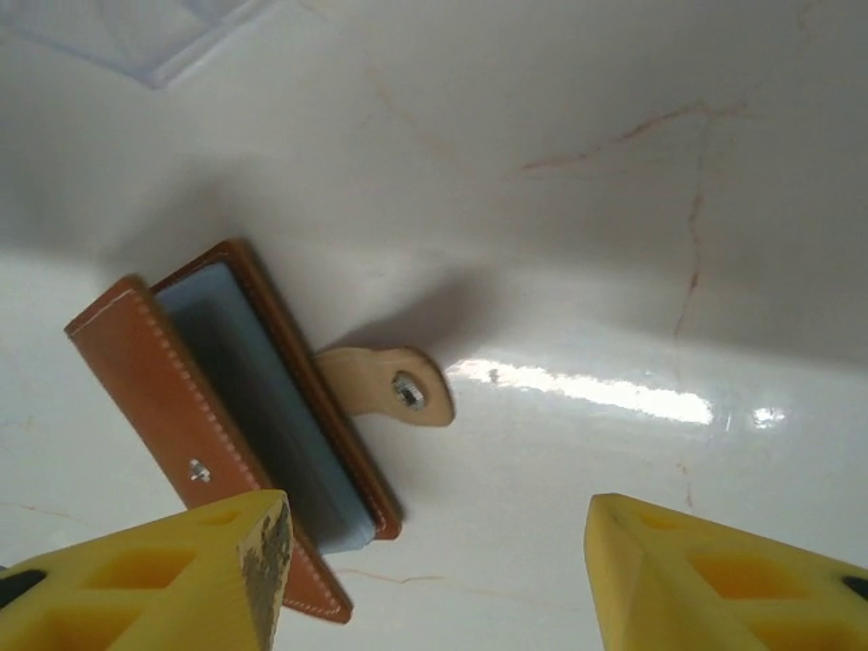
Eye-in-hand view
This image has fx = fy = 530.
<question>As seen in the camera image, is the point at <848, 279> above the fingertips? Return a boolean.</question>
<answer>true</answer>
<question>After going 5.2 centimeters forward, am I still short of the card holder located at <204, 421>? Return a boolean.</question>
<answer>false</answer>
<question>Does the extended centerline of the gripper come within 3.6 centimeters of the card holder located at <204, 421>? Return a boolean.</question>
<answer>false</answer>
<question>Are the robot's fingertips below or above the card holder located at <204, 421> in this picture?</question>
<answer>below</answer>
